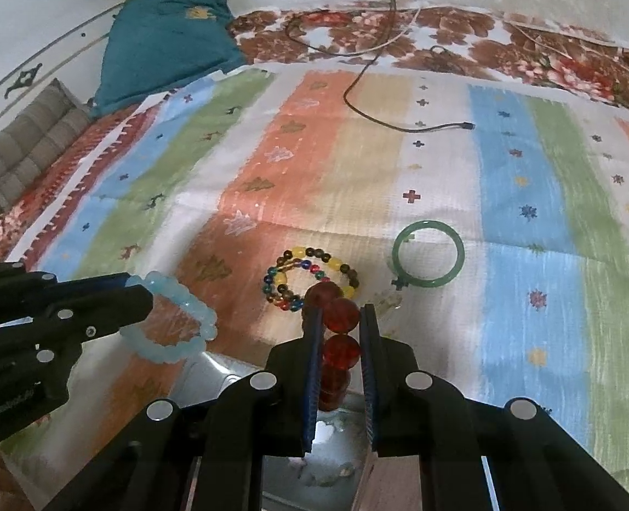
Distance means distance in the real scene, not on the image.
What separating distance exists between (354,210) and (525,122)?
34.8 cm

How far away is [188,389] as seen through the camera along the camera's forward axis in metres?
0.224

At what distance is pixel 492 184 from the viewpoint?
0.368 meters

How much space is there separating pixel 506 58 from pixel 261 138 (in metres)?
0.586

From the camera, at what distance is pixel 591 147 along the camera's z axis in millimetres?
394

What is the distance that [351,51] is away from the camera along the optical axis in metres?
0.658

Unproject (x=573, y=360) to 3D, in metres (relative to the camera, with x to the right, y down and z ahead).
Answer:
(0.233, 0.101, 0.230)

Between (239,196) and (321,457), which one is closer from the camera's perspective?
(321,457)

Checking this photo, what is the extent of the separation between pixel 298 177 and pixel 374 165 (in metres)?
0.100

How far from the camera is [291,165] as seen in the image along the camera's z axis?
44.1cm

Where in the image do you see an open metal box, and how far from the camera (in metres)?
[314, 487], 0.213 metres

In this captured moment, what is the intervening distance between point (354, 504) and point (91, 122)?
90.2 cm

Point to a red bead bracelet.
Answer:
(339, 342)

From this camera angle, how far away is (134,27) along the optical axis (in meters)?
0.740

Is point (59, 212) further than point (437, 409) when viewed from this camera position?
Yes

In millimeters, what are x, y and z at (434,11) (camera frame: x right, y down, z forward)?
(304, -649, 679)

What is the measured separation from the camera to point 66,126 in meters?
0.621

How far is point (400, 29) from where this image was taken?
68.4 cm

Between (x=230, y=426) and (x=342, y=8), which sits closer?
(x=230, y=426)
